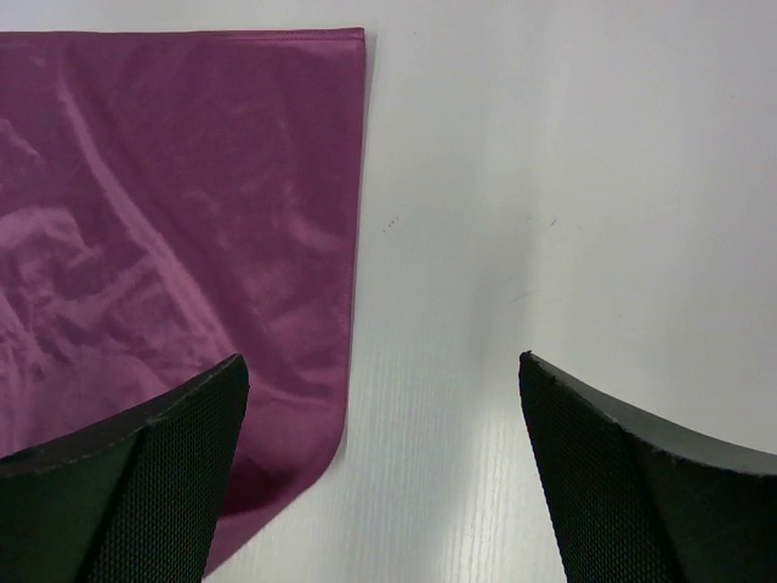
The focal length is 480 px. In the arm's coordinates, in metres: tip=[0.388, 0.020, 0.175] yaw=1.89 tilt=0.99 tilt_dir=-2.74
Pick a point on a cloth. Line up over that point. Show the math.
Cloth: pixel (179, 169)
Going straight down, the gripper lands at: (412, 353)
Gap right in the picture ≈ -0.167 m
Gap up in the picture ≈ 0.131 m
Picture right, in the arm's axes = (cos(yaw), sin(yaw)) = (cos(1.89), sin(1.89)) = (-0.314, 0.949)
Picture up, in the arm's axes = (-sin(yaw), cos(yaw)) = (-0.949, -0.314)
Move = gap right × picture right + gap up × picture up = -0.167 × (-0.314, 0.949) + 0.131 × (-0.949, -0.314) = (-0.072, -0.200) m
Goal = tip + move = (0.388, 0.020) + (-0.072, -0.200) = (0.316, -0.180) m
Length of the move = √((-0.072)² + (-0.200)²) = 0.213 m
Lined up to begin with (within 0.02 m)? 0.213 ≥ 0.02, so no
